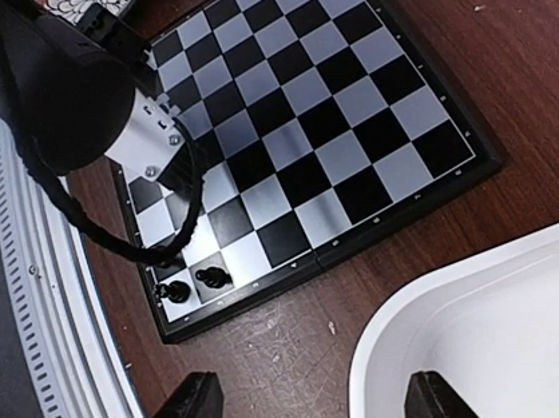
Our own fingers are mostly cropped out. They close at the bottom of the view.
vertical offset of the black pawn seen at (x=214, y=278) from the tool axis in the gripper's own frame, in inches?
down by 4.8
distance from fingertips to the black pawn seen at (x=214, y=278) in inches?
9.4
